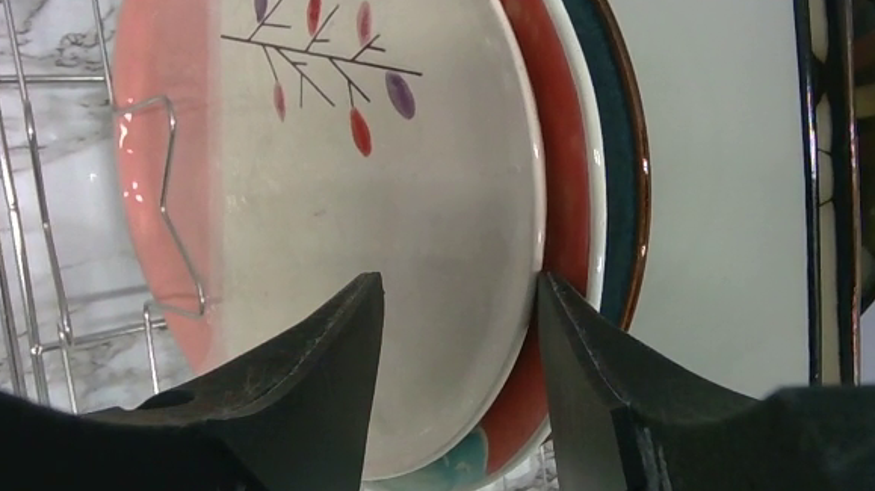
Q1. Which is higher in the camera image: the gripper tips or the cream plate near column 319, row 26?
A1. the cream plate near column 319, row 26

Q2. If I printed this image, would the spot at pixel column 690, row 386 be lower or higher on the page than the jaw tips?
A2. lower

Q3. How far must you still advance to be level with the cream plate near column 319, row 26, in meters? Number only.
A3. 0.076

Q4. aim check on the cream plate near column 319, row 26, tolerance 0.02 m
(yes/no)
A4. no

